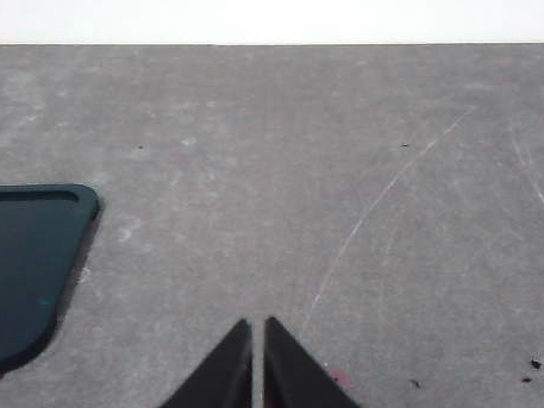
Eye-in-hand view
Please tell me the depth of the spot at column 1, row 76 as seen from the camera.
A. 293 mm
B. 578 mm
C. 149 mm
=> B
Estimate depth: the spot at column 172, row 376.
A. 251 mm
B. 846 mm
C. 461 mm
D. 137 mm
=> A
Compared with the spot at column 463, row 68, is the spot at column 173, row 366 farther from the camera?
A. Yes
B. No
=> B
Does the camera see the spot at column 105, row 156 from a shorter distance than the spot at column 371, row 307?
A. No
B. Yes
=> A
Tell me the distance between the camera and the spot at column 213, row 230.
A. 350 mm
B. 592 mm
=> A
How far is the spot at column 173, row 366 away from the spot at column 1, row 76?
A. 859 mm
B. 3009 mm
C. 459 mm
D. 1608 mm
=> C
